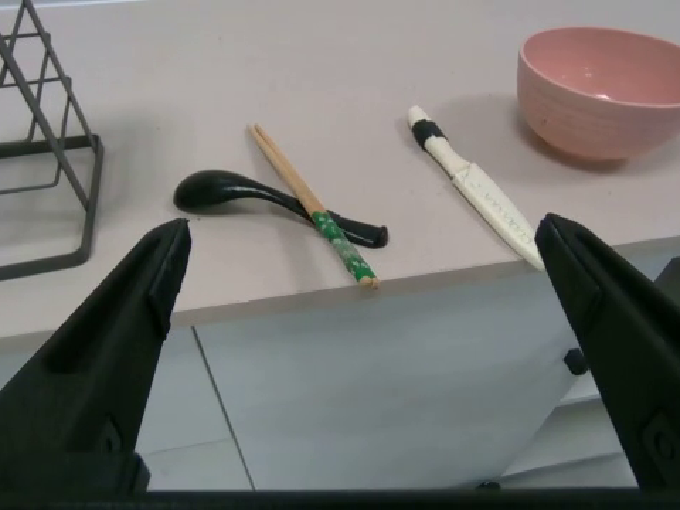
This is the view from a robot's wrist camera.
In camera coordinates, the surface at <500, 359> has a depth of 43.6 centimeters.
Of the surface at <128, 182> and the surface at <371, 480>, the one with the larger depth is the surface at <371, 480>.
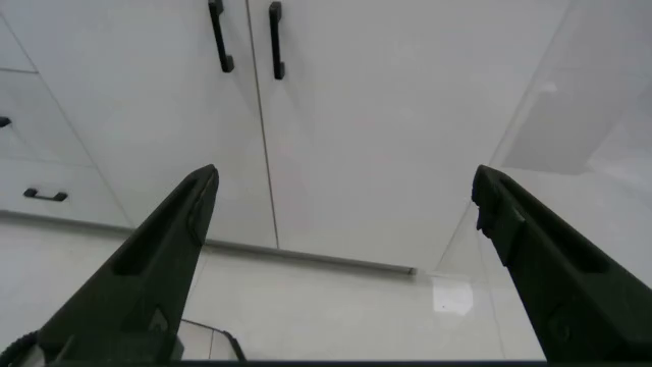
In camera coordinates, the double cabinet doors at <337, 121> has a depth of 53.6 centimeters.
Of the surface at <165, 138> and the surface at <165, 291>, the one with the larger depth is the surface at <165, 138>.
